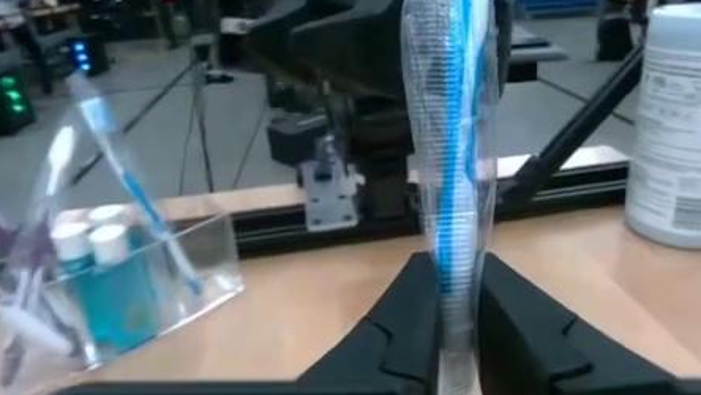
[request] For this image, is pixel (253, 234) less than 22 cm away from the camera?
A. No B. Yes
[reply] A
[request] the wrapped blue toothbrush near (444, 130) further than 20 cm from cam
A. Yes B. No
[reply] B
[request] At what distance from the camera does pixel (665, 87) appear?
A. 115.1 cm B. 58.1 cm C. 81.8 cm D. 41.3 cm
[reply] D
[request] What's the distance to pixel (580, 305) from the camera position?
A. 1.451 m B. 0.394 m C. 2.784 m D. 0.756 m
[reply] B
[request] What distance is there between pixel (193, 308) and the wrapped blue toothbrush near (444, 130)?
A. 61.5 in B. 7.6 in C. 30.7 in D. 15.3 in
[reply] D
